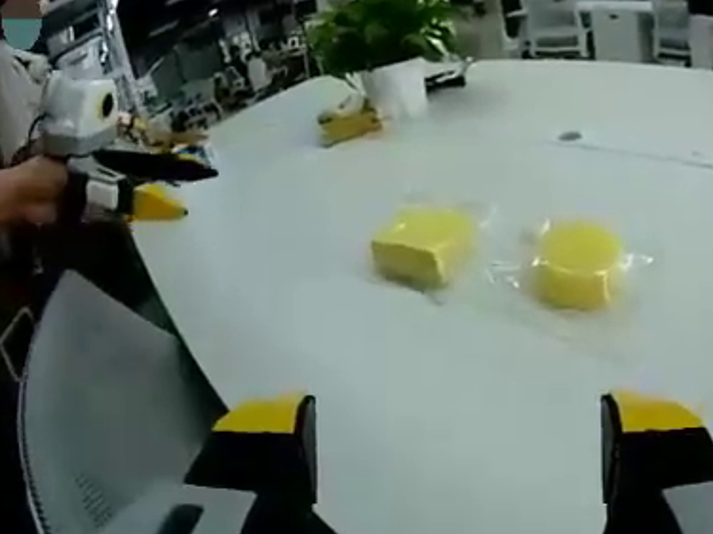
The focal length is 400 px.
<question>Looking at this photo, what's the depth of the spot at (181, 31)?</question>
<answer>485.0 cm.</answer>
<question>Need depth of the spot at (426, 358) from the camera.</question>
<answer>32.1 cm.</answer>
<question>Is the spot at (162, 76) more distant from the camera than 300 cm? Write 1 for yes and 0 for no.</question>
<answer>1</answer>
<question>Compute the norm of the vector from the spot at (162, 76) to the spot at (181, 31).</question>
<answer>72.9 cm.</answer>
<question>the spot at (356, 198) or the spot at (649, 329) nearer to camera</question>
<answer>The spot at (649, 329).</answer>
<question>For this image, determine the depth of the spot at (187, 40).</question>
<answer>494.5 cm.</answer>
<question>What's the depth of the spot at (548, 185) in this frame?</question>
<answer>45.8 cm.</answer>
